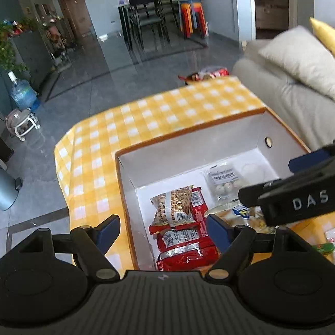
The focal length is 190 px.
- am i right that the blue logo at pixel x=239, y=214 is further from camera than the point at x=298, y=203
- yes
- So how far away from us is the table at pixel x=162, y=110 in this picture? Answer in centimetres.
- About 55.3 centimetres.
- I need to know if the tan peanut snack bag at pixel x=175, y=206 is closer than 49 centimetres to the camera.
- yes
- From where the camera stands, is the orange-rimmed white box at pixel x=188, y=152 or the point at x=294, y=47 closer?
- Should be the orange-rimmed white box at pixel x=188, y=152.
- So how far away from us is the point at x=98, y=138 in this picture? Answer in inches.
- Maybe 20.7 inches.
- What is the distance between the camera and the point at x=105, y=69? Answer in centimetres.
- Estimated at 206.7 centimetres.
